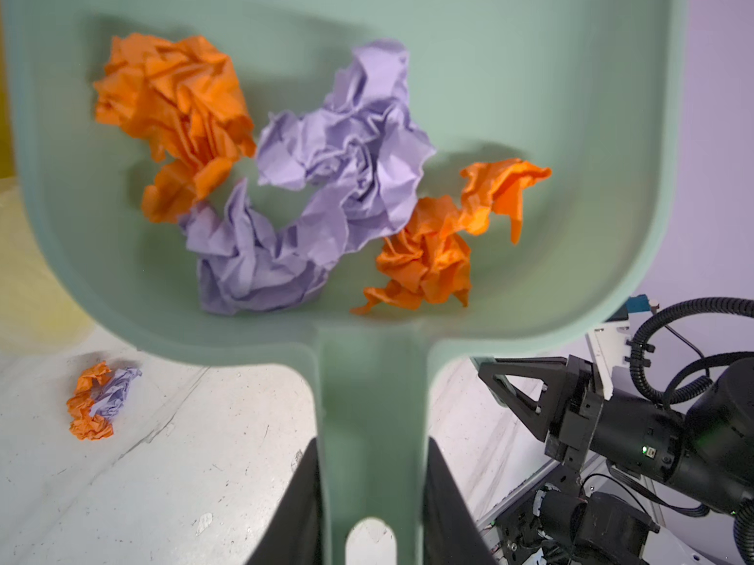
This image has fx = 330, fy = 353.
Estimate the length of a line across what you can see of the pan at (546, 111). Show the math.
Physical size ≈ 12.7 cm
Edge pixels: (57, 275), (643, 275)
Apparent size = 643 - 57 = 586 px
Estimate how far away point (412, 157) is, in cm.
9.3
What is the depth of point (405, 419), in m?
0.08
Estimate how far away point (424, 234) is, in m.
0.10
